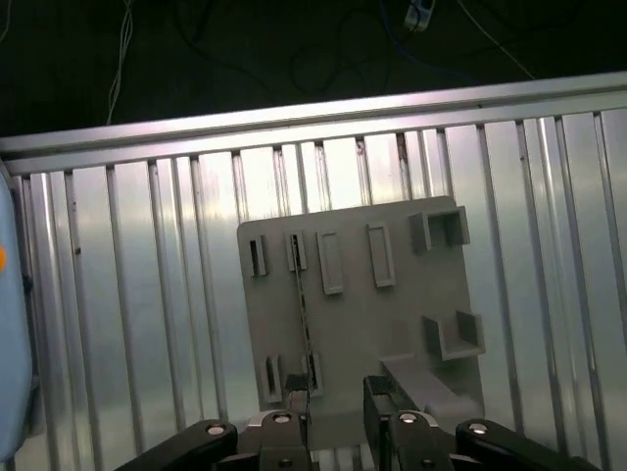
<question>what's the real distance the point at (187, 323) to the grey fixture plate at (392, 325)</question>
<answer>approx. 19.1 centimetres</answer>
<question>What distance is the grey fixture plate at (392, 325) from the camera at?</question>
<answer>approx. 36.0 centimetres</answer>
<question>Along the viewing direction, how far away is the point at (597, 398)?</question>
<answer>approx. 37.3 centimetres</answer>
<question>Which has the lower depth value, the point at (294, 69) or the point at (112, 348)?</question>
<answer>the point at (112, 348)</answer>
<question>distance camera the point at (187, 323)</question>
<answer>approx. 36.2 centimetres</answer>
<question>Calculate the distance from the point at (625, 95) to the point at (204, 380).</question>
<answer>approx. 49.5 centimetres</answer>
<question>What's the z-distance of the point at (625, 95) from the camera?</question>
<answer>approx. 38.1 centimetres</answer>
